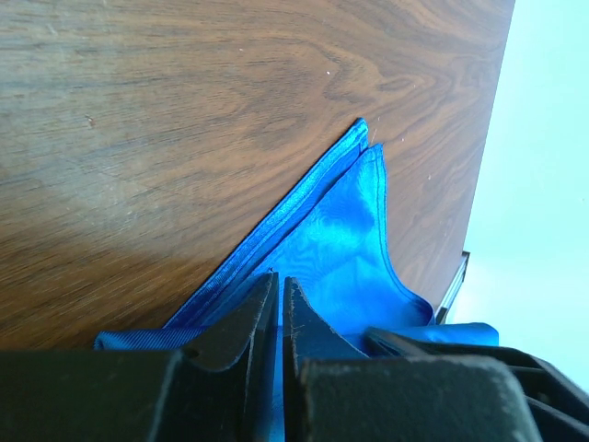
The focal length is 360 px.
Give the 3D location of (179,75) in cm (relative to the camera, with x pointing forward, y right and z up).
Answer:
(9.5, -3.2, 4.0)

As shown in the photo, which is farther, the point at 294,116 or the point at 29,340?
the point at 294,116

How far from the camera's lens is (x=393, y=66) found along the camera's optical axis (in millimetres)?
214

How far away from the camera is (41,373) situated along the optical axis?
32mm

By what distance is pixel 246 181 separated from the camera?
12.8cm

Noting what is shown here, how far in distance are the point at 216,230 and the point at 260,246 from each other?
26mm

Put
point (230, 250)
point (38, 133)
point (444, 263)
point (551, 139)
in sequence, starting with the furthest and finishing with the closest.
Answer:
point (551, 139) → point (444, 263) → point (230, 250) → point (38, 133)

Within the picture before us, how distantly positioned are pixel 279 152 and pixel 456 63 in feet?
0.906

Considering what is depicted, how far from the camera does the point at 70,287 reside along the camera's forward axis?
0.084 meters

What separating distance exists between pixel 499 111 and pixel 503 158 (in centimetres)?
8.7

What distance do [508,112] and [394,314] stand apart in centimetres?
55.6

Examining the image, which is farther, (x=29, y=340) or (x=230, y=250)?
(x=230, y=250)

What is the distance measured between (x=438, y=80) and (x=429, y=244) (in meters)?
0.192

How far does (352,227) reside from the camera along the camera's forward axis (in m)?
0.211

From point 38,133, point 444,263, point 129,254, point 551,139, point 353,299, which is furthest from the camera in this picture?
point 551,139

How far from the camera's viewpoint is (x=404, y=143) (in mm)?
263

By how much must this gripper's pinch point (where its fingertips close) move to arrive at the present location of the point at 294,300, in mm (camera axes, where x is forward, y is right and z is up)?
(-36, 6, 1)

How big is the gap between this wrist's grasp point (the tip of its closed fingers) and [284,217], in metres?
0.027

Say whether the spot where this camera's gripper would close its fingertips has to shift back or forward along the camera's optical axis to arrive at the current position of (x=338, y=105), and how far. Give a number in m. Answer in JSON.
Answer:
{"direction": "forward", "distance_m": 0.021}

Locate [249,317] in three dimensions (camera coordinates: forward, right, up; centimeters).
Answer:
(9.8, -1.4, -2.5)

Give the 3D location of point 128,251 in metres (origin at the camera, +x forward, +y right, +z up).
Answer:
(0.095, -0.046, -0.007)

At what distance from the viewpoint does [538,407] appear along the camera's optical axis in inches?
4.57

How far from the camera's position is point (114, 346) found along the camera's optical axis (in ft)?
0.303

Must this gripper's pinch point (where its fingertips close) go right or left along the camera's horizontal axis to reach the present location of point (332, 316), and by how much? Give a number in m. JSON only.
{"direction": "right", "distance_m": 0.027}

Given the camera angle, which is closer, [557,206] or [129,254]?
[129,254]

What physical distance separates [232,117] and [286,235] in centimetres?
6.0

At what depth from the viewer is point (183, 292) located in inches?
4.52
